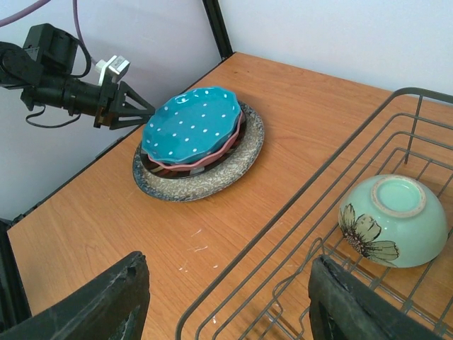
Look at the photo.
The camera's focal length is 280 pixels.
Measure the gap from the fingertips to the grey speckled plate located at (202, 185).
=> About 39.3 cm.
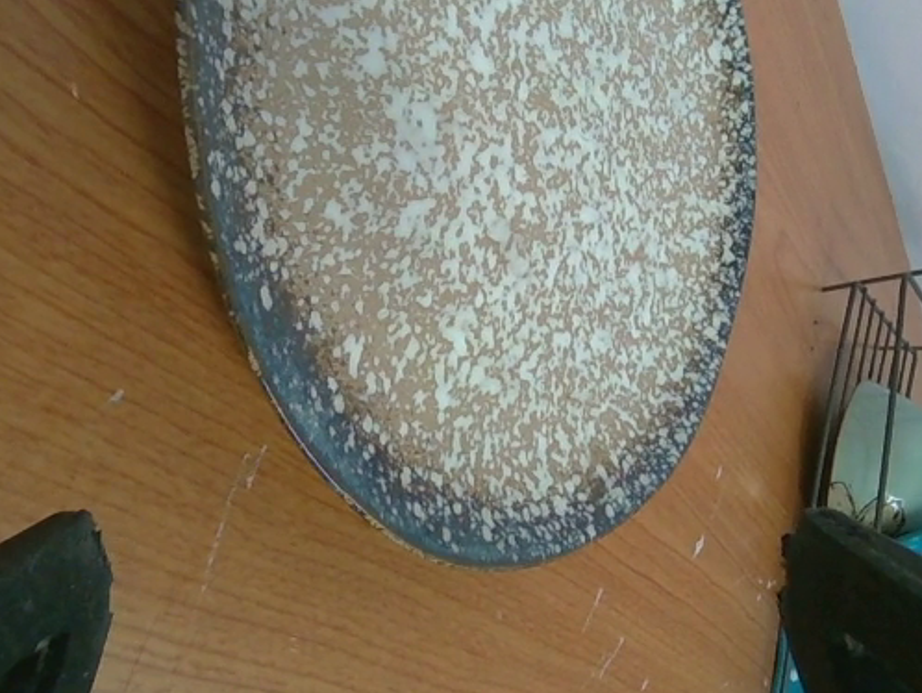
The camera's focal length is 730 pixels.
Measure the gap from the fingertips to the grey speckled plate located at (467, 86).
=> About 14.4 cm.
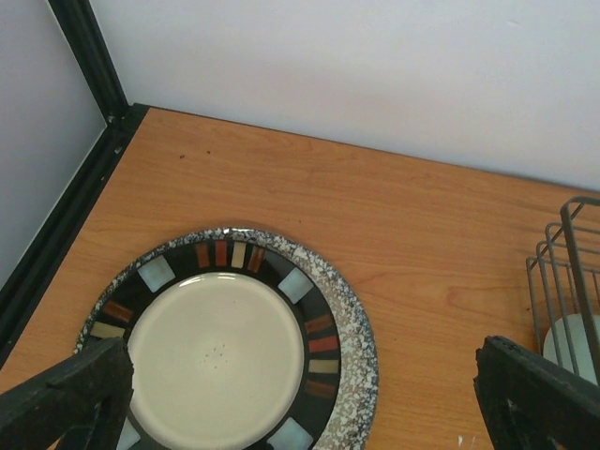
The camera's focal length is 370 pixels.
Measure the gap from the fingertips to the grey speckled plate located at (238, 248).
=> About 28.7 cm.
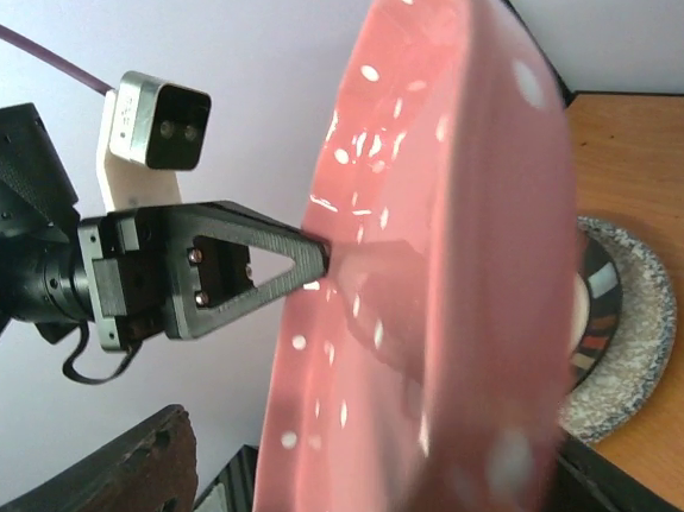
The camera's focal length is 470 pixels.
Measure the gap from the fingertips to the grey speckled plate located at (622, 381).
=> About 36.4 cm.
